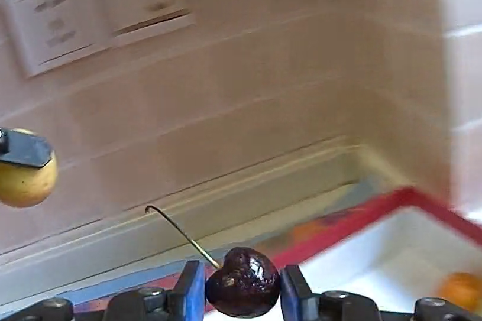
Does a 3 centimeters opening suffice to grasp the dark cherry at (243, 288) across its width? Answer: Yes
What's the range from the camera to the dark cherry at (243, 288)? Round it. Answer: Around 13 centimeters.
